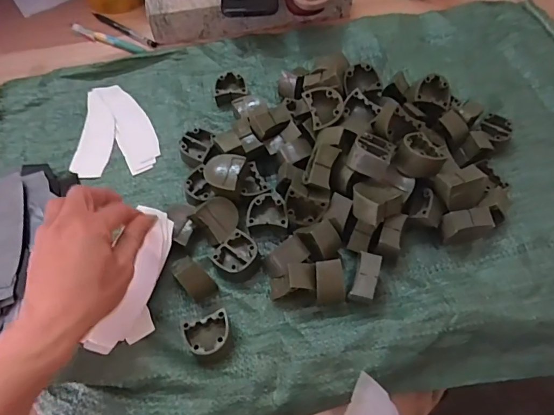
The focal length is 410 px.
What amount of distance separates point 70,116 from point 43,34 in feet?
0.596

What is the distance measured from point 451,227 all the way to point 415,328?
0.108 meters

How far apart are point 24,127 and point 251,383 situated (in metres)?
0.429

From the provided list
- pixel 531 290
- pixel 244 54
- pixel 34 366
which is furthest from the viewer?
pixel 244 54

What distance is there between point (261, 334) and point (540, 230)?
314 mm

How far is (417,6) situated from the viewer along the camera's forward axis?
62.2 cm

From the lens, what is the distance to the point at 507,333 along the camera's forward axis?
395 mm

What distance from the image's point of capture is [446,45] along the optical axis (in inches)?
22.95

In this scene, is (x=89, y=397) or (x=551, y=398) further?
(x=551, y=398)

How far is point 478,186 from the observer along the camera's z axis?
424mm

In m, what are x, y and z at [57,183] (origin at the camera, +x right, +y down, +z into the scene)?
(-0.263, -0.029, 0.489)

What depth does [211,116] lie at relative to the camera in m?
0.535

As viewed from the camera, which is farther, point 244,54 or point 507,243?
point 244,54

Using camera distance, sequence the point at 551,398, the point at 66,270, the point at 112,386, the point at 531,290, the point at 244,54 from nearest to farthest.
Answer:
the point at 66,270 → the point at 112,386 → the point at 531,290 → the point at 244,54 → the point at 551,398

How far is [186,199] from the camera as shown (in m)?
0.476

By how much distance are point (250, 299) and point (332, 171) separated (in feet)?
0.513

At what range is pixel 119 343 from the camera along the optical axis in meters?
0.381

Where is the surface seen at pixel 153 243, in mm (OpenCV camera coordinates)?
(-129, 38, 425)

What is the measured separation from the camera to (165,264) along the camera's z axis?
421 millimetres

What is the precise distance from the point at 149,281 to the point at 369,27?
1.529 ft

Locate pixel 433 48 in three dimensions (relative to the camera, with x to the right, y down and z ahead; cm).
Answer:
(22.2, -22.6, 57.9)

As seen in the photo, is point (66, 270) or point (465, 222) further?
point (465, 222)

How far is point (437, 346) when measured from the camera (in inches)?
15.52
